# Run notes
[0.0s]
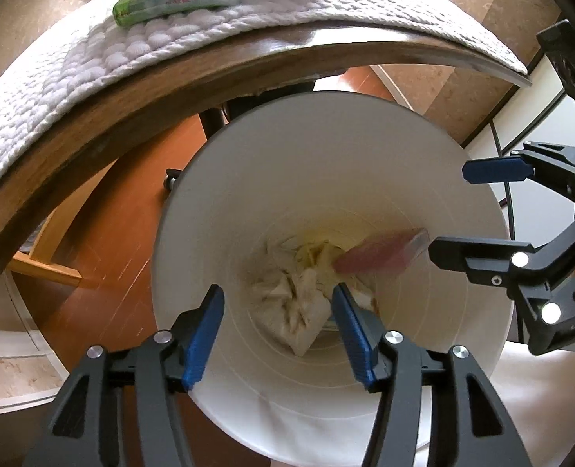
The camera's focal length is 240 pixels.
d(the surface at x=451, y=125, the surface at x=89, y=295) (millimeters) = 1872
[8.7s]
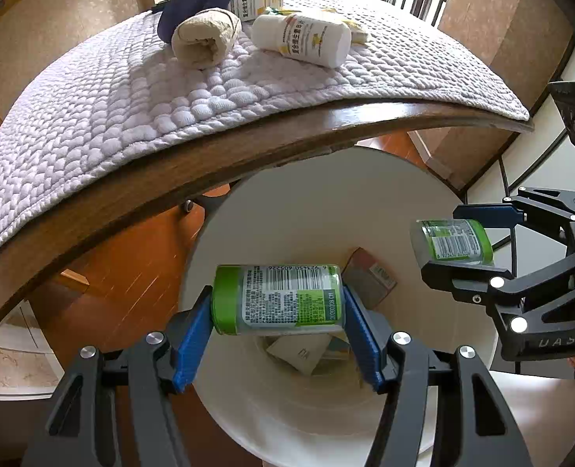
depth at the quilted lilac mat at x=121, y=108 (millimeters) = 93
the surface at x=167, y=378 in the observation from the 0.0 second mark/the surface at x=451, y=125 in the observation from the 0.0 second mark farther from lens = surface at x=451, y=125 in the observation from the 0.0 second mark
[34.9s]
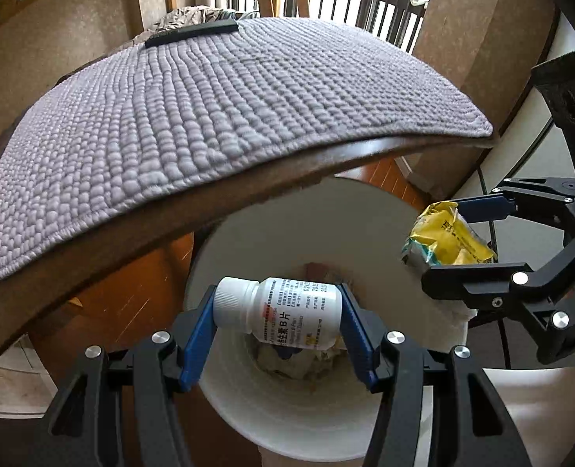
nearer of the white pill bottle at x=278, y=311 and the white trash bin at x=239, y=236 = white pill bottle
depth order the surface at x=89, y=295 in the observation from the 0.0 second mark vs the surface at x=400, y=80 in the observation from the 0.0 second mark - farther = surface at x=400, y=80 in the observation from the 0.0 second mark
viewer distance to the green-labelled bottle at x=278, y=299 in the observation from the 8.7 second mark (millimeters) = 97
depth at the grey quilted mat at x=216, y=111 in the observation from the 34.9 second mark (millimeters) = 152
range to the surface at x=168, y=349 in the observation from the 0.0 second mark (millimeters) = 66
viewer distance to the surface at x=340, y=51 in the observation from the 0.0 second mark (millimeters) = 71
